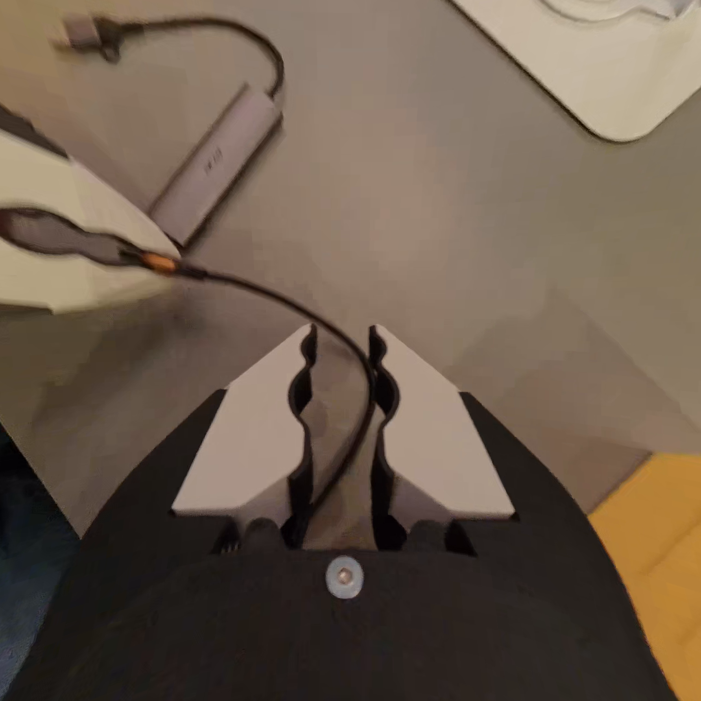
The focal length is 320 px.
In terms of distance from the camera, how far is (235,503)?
0.205 ft

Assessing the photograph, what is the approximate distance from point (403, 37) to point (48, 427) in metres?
0.349

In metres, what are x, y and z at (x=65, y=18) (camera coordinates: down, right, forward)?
(-0.233, -0.201, 0.227)

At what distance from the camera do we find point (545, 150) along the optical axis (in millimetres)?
222

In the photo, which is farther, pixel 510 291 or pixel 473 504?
pixel 510 291

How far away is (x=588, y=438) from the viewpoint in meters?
0.195

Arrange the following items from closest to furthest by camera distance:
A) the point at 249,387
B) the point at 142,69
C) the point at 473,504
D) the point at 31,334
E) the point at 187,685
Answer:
the point at 187,685, the point at 473,504, the point at 249,387, the point at 31,334, the point at 142,69

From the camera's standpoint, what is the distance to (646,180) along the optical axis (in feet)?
0.723

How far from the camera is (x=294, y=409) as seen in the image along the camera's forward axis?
0.090 m

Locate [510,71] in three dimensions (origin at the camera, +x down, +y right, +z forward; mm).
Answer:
(-193, 111, 230)

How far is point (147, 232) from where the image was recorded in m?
0.155

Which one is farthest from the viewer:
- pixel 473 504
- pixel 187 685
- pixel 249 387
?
pixel 249 387

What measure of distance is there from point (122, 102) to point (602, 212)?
332mm

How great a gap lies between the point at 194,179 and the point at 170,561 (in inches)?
8.28

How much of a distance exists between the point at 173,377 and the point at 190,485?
150 millimetres

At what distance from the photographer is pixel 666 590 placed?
12.5 centimetres

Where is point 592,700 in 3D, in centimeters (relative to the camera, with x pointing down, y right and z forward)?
(4.3, 3.0, 3.8)

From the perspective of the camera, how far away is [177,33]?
228 millimetres

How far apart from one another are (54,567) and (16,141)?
0.290 metres

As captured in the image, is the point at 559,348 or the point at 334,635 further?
the point at 559,348

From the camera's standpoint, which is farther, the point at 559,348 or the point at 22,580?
the point at 22,580

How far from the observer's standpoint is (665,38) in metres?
0.231

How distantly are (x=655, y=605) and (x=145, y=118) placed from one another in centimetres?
37.6
